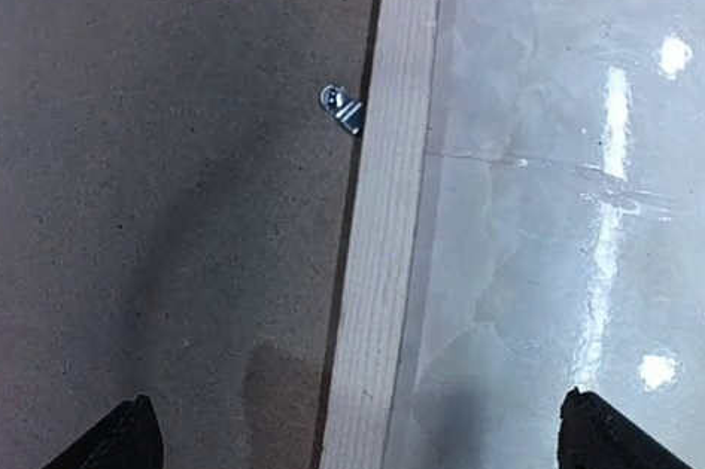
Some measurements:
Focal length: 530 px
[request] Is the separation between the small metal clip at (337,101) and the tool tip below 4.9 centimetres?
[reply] no
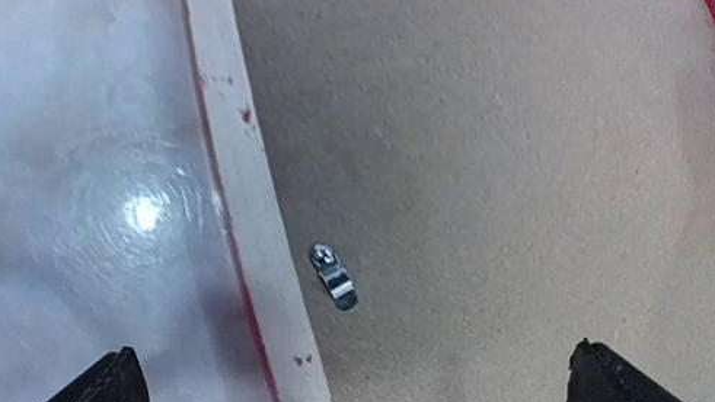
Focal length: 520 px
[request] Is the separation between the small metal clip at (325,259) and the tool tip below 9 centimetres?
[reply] yes
